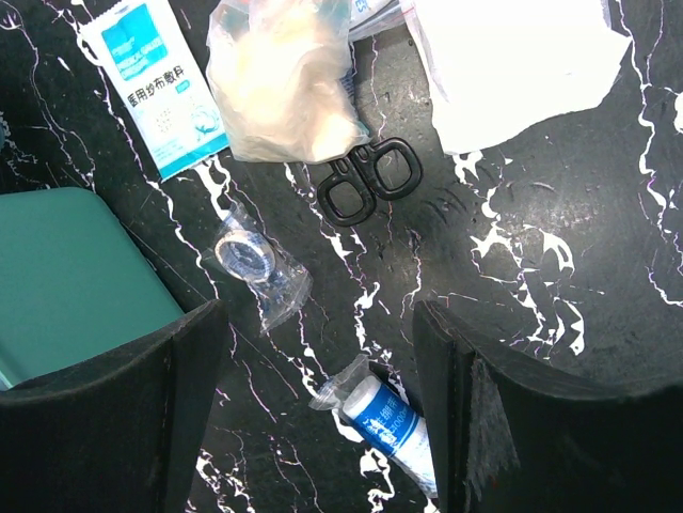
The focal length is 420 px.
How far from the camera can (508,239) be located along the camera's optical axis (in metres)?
0.24

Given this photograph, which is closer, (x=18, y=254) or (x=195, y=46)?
(x=18, y=254)

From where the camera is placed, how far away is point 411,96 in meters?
0.23

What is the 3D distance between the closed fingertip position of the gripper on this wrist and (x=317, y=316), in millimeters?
133

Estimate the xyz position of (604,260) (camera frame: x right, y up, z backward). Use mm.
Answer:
(146, 0, -232)

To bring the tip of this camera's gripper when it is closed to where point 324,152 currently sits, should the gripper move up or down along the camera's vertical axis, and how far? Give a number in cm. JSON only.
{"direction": "up", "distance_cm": 7.5}

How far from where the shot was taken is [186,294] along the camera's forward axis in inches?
11.68

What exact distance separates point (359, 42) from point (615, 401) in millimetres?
227

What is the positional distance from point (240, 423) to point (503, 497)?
10.96 inches

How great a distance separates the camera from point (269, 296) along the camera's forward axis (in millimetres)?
275

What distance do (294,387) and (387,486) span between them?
0.10m

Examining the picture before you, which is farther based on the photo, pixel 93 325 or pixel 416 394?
pixel 416 394

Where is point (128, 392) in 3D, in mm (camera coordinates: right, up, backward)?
(-39, -24, -76)

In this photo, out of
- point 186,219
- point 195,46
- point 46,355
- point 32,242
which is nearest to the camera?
point 46,355

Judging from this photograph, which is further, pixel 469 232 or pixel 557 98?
pixel 469 232

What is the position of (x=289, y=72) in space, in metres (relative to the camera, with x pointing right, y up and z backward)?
(-0.023, 0.081, -0.180)

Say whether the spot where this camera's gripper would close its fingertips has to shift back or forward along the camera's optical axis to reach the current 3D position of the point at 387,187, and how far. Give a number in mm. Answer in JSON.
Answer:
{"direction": "forward", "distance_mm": 96}

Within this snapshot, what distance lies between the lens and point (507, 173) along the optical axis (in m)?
0.23

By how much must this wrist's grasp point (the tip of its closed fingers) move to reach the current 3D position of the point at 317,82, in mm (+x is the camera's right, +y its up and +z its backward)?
(-4, 101, -49)

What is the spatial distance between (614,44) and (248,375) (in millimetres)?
291

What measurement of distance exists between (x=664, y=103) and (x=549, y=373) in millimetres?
200

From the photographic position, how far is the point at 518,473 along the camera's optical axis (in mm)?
68

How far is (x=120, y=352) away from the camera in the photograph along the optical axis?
0.09 meters

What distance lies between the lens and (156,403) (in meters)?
0.09

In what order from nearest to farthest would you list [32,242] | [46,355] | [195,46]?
[46,355] → [32,242] → [195,46]

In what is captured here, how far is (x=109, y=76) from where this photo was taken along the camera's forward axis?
10.17 inches

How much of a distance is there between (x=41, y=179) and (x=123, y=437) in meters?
0.29
